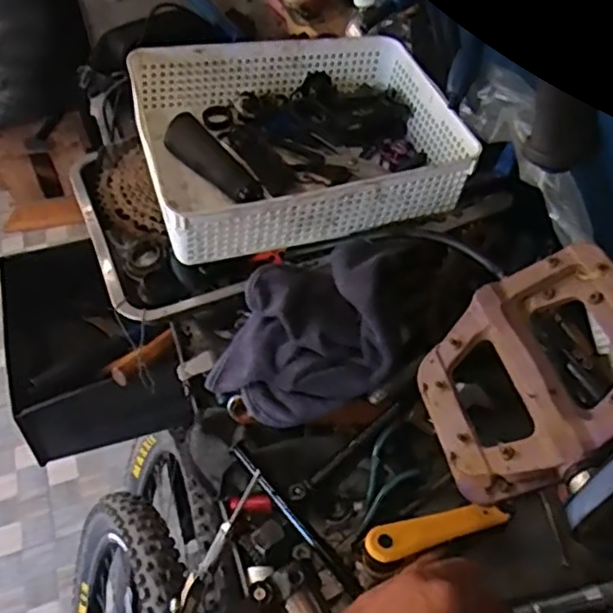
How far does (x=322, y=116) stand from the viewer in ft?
2.479

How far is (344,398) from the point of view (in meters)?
0.560

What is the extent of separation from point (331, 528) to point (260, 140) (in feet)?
1.353

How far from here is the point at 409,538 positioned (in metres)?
0.529

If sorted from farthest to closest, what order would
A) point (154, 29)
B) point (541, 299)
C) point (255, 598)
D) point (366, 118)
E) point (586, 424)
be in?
point (154, 29)
point (366, 118)
point (255, 598)
point (541, 299)
point (586, 424)

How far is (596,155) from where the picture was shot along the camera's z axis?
0.638m

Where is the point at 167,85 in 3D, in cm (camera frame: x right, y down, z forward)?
(-15.4, -24.5, 72.9)

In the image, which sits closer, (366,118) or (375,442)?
(375,442)

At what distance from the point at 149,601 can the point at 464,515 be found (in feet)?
1.336

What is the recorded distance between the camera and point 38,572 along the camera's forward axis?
140.0 cm

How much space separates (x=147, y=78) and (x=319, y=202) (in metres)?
0.258

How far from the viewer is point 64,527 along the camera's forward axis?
1.477 metres

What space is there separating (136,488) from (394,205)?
81.4cm

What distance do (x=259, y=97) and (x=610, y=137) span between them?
38.7 centimetres

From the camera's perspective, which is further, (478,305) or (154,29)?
(154,29)

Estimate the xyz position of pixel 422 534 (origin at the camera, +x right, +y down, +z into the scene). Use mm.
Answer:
(94, 185, 532)

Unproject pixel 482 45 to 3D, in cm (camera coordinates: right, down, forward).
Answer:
(16.7, -24.9, 62.4)

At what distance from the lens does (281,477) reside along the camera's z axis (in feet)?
1.961

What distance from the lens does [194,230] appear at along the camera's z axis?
1.944ft

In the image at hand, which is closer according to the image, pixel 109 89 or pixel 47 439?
pixel 47 439

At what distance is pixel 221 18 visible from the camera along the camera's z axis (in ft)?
3.808

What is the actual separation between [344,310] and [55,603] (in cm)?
111.1

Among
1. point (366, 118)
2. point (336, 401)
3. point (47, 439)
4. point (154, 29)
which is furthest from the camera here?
point (154, 29)
